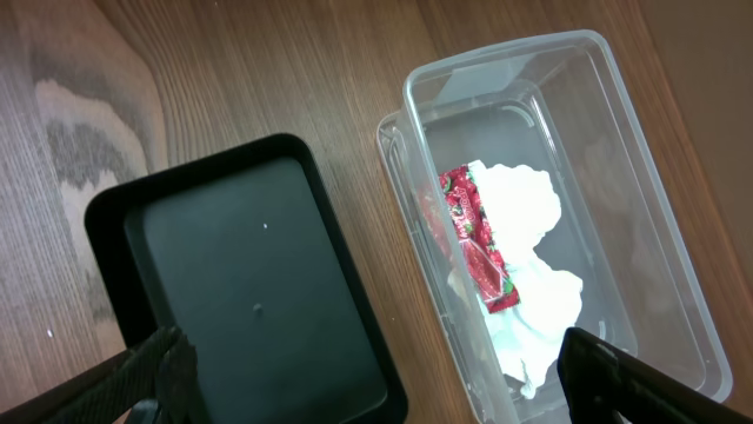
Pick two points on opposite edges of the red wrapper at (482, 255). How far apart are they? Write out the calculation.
Real span ~ 13.5 cm
Edge pixels: (450, 171), (503, 308)
Span in pixels = sqrt((503 - 450)**2 + (308 - 171)**2) = 147 px
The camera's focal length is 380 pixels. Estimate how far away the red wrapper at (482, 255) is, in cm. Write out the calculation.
Depth = focal length * real span / span in pixels = 380 * 13.5 / 147 = 34.9 cm
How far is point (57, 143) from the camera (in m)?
0.338
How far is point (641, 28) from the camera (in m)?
0.458
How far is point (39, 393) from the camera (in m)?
0.313
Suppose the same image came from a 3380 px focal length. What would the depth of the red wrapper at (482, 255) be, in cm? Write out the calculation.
Depth = focal length * real span / span in pixels = 3380 * 13.5 / 147 = 310.4 cm
